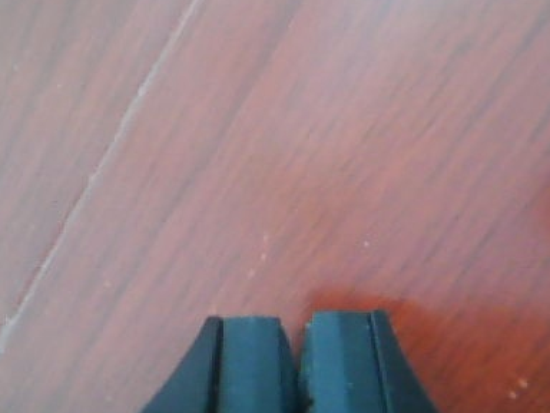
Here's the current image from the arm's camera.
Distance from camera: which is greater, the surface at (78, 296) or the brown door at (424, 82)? surface at (78, 296)
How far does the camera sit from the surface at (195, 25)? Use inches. 5.7
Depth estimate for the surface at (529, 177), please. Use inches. 4.6
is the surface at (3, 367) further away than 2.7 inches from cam yes
